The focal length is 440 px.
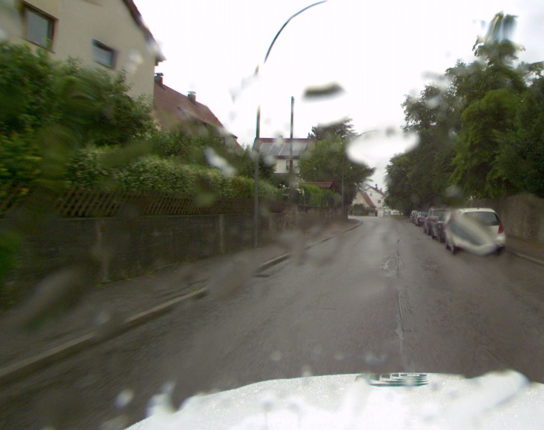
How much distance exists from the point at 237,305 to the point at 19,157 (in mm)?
4067

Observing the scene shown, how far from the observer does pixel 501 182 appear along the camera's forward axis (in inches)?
1055

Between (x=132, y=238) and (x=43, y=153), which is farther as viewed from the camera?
(x=132, y=238)

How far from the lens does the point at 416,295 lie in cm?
743

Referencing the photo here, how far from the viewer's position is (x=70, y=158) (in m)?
9.54

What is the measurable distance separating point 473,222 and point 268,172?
12382mm

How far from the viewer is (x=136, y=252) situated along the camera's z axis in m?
10.8

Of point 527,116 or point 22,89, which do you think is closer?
point 22,89

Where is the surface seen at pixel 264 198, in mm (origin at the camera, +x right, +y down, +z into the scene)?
(-119, -752, 21062)

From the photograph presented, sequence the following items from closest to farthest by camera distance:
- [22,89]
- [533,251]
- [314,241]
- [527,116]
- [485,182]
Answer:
1. [22,89]
2. [533,251]
3. [527,116]
4. [314,241]
5. [485,182]

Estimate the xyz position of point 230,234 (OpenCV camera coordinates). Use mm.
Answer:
(-1241, 666, 16184)

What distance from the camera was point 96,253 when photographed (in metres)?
9.58

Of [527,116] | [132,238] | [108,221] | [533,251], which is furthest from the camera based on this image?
[527,116]

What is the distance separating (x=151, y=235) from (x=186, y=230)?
1.71 meters

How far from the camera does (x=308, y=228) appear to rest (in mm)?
29785

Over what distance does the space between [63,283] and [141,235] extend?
2478 mm

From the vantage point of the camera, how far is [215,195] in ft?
50.9

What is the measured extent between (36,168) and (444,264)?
9.16 metres

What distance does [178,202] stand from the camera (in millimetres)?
13007

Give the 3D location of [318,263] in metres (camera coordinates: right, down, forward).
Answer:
(1.41, 1.38, 12.73)

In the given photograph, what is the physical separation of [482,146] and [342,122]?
179ft

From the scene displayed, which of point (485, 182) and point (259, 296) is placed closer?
point (259, 296)

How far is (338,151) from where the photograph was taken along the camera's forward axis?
49828 millimetres
